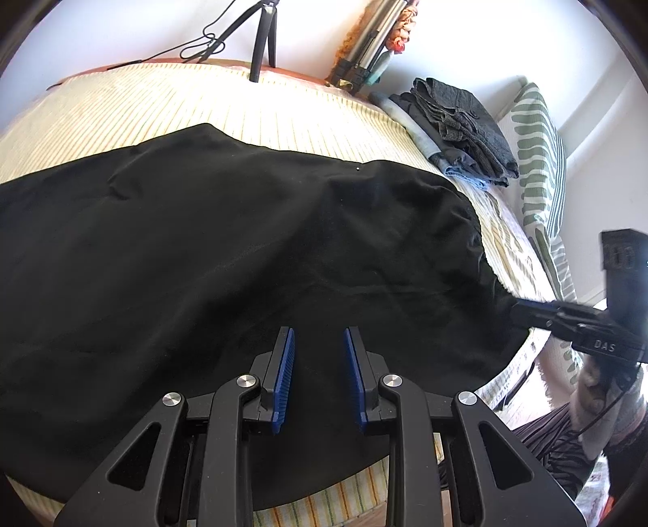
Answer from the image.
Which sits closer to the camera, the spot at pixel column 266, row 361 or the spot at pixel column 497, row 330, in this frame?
the spot at pixel column 266, row 361
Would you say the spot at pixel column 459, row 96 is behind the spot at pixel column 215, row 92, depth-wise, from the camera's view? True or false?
true
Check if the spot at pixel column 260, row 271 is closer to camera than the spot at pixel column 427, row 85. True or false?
true
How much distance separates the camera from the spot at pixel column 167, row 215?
roughly 12.6 cm
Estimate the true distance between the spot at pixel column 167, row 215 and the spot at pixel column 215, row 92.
roughly 22.1 cm
